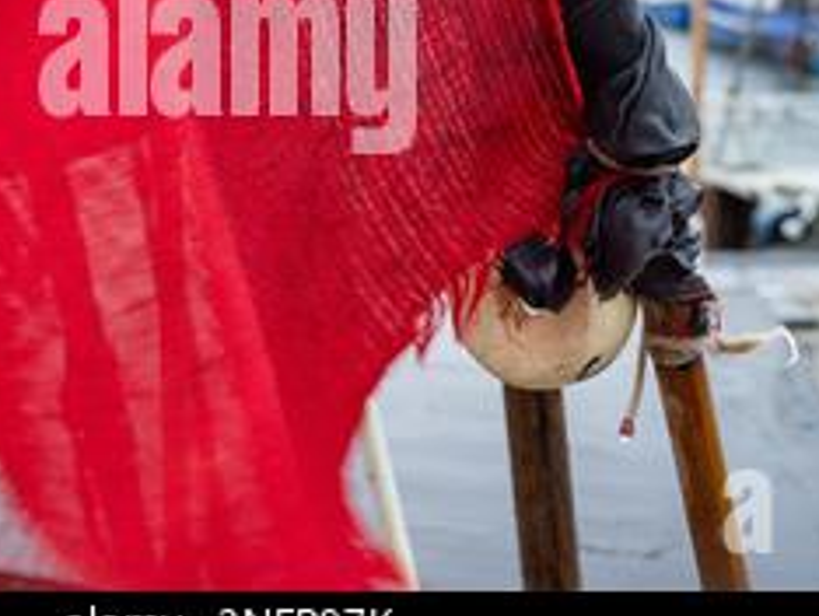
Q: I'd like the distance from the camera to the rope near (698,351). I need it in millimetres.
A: 1156 mm
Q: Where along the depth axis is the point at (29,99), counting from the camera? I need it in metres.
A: 0.918 m
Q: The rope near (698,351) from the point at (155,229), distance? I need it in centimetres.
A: 39.1 cm
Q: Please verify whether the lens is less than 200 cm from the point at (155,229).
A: yes
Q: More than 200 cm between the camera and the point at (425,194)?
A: no
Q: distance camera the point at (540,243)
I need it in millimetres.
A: 1113 mm
